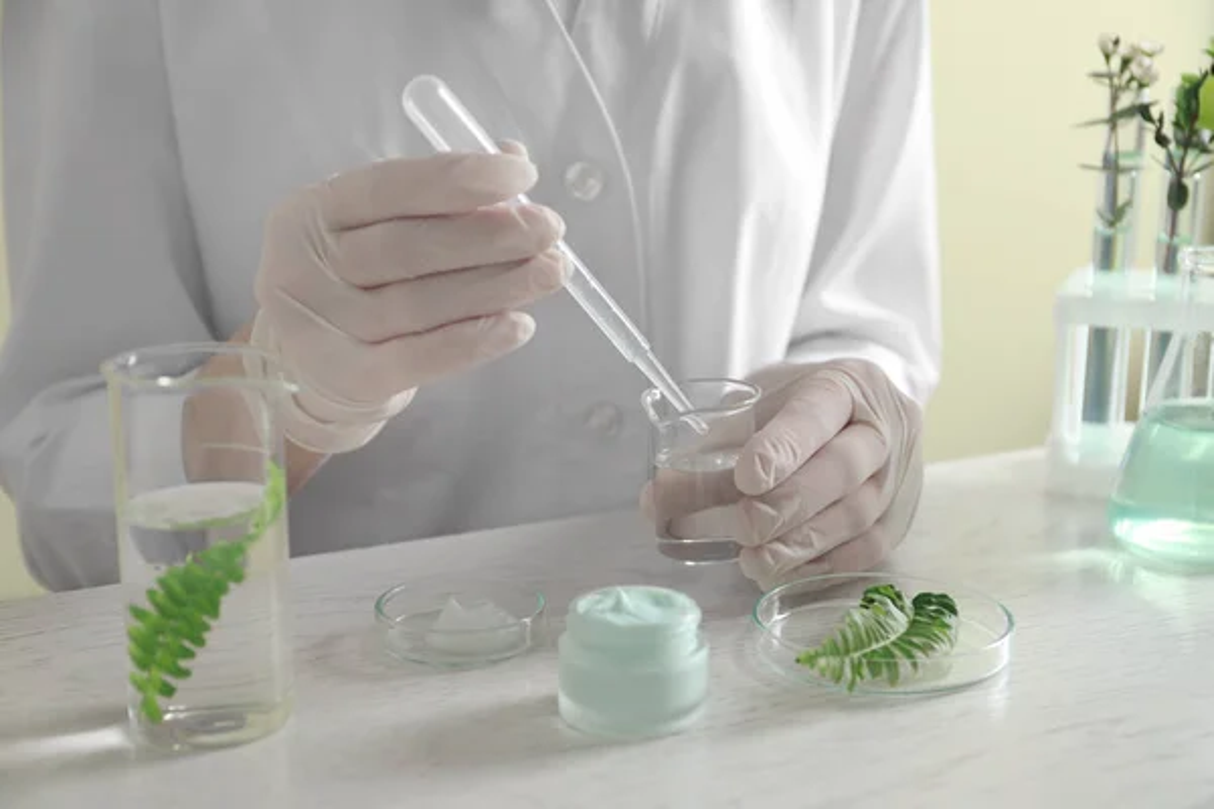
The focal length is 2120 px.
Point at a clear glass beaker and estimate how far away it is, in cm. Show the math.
Position in the image: (203, 543)
Edges: (195, 344), (211, 745)
Size in pixels = √((211 - 195)² + (745 - 344)²) = 401 px
Physical size ≈ 12.1 cm
Distance = focal length × physical size / size in pixels = 2120 × 12.1 / 401 = 64.0 cm
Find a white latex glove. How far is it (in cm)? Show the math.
Position in the image: (399, 286)
Edges: (286, 371), (533, 181)
Size in pixels = √((533 - 286)² + (371 - 181)²) = 312 px
Physical size ≈ 10.9 cm
Distance = focal length × physical size / size in pixels = 2120 × 10.9 / 312 = 74.1 cm
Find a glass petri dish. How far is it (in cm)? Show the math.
Position in the image: (891, 672)
Edges: (755, 621), (1010, 648)
Size in pixels = √((1010 - 755)² + (648 - 621)²) = 256 px
Physical size ≈ 8.7 cm
Distance = focal length × physical size / size in pixels = 2120 × 8.7 / 256 = 72.0 cm
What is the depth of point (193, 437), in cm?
63.1
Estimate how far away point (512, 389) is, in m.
0.90
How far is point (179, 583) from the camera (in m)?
0.63
